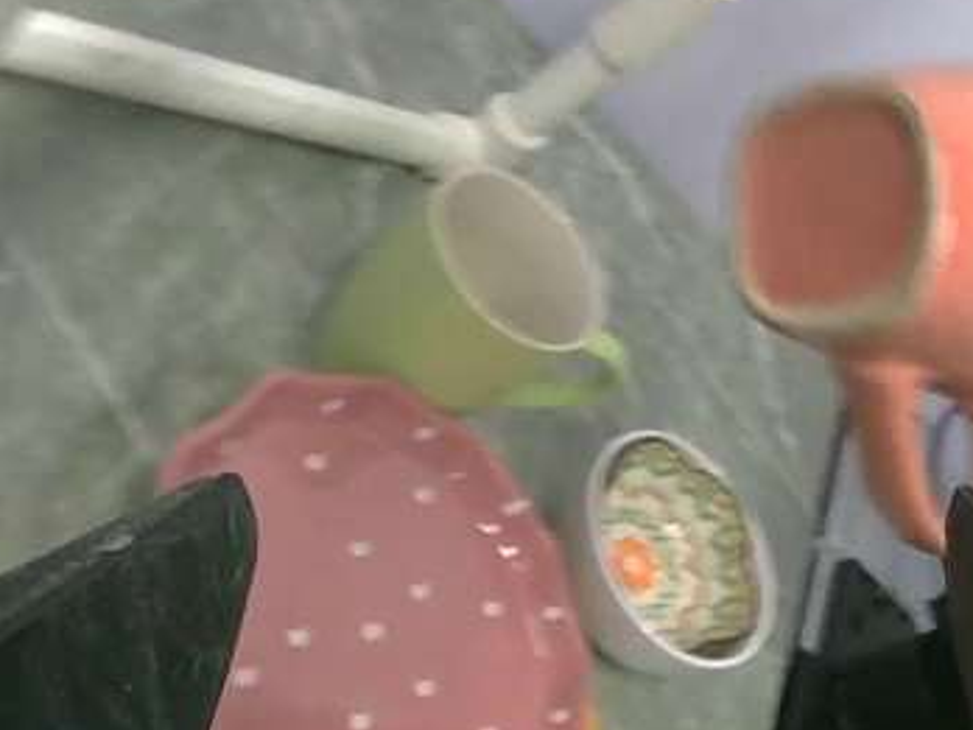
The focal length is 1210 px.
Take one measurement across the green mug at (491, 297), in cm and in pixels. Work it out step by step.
Real span ≈ 9.8 cm
Edge pixels: (452, 413), (530, 185)
Apparent span = sqrt((530 - 452)^2 + (413 - 185)^2) = 241 px
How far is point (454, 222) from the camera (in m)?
0.482
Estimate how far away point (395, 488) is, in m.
0.456
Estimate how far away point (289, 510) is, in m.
0.412
